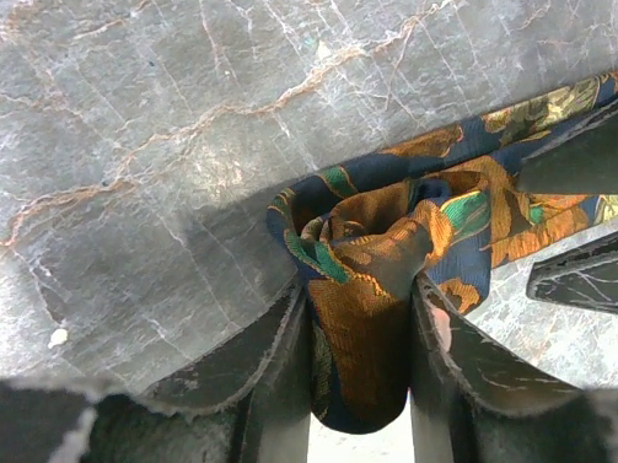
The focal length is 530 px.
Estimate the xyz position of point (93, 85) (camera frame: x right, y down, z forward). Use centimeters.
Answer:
(-5.2, -3.6, 13.5)

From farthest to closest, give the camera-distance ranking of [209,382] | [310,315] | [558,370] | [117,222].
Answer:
[558,370], [117,222], [310,315], [209,382]

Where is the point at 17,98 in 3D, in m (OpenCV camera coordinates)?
(-0.067, -0.031, 0.129)

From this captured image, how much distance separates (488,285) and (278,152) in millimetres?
77

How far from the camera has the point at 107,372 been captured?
0.144 metres

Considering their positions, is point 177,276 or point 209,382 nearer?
point 209,382

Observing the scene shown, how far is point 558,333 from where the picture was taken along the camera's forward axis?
221 millimetres

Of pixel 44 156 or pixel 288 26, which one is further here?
pixel 288 26

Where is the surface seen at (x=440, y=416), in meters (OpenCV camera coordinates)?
(0.019, 0.026, 0.074)

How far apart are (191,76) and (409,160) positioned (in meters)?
0.072

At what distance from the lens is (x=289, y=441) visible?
91 millimetres

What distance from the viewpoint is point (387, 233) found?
116 millimetres

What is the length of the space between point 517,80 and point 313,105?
0.089 m

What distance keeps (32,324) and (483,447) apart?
0.391 feet

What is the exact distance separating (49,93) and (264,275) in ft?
0.237

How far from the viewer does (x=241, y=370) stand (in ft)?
0.272

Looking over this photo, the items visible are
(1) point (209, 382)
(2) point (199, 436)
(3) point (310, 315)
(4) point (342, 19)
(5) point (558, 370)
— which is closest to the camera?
(2) point (199, 436)

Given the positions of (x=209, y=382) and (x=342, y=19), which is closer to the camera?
(x=209, y=382)

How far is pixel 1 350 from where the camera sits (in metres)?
0.134

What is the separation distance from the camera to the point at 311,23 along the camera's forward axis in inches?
6.21

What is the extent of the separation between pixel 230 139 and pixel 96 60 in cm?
3.8

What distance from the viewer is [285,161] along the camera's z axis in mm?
159

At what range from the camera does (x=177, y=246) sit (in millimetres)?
148
